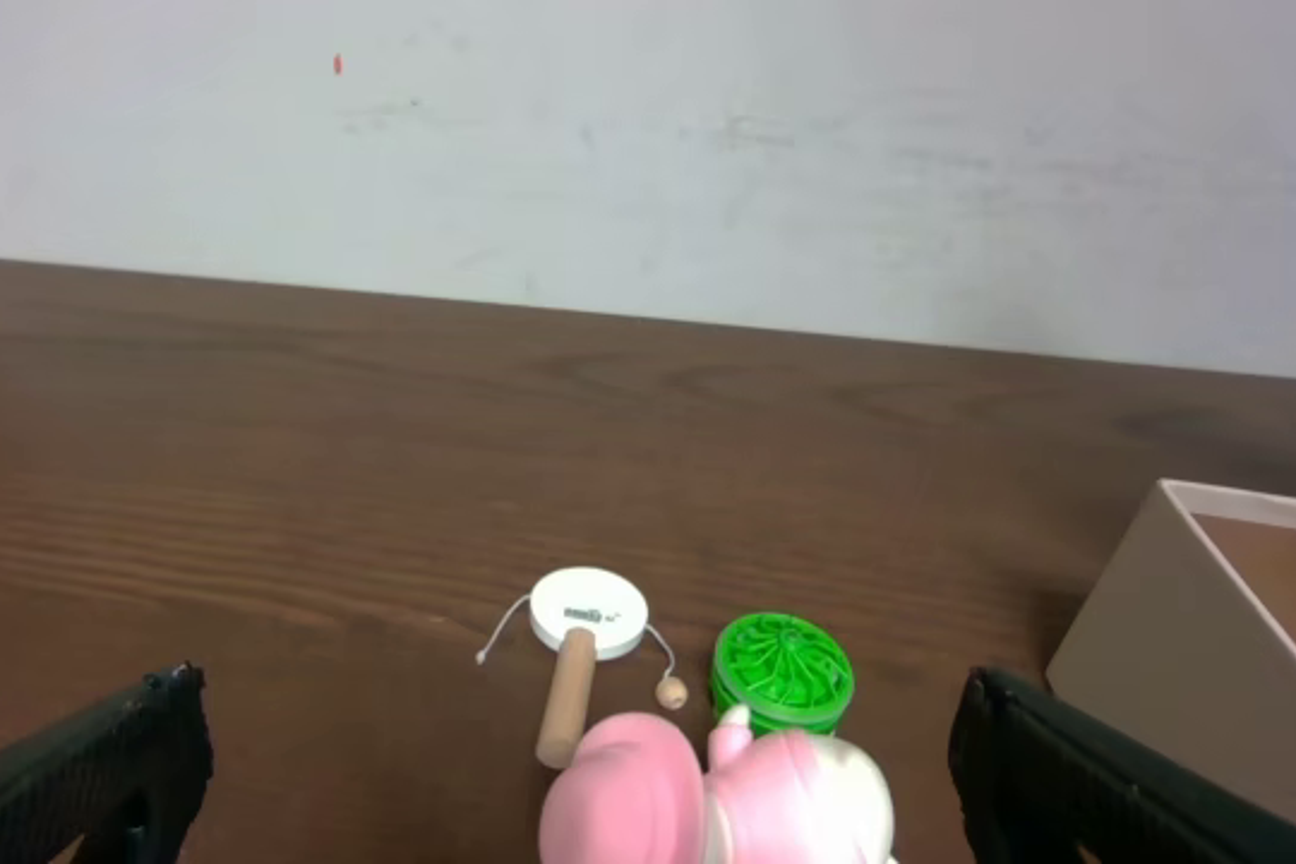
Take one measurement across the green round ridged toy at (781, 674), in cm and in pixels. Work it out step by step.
Physical size: about 5.4 cm
Edges: (711, 674), (853, 674)
Size in pixels = 853 - 711 = 142 px
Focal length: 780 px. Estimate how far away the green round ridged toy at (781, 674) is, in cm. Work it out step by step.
Distance = focal length * physical size / size in pixels = 780 * 5.4 / 142 = 29.7 cm
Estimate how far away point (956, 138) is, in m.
0.521
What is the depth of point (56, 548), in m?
0.351
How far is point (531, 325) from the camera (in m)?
0.593
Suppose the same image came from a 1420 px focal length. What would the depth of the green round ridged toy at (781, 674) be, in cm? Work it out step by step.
Distance = focal length * physical size / size in pixels = 1420 * 5.4 / 142 = 54.0 cm
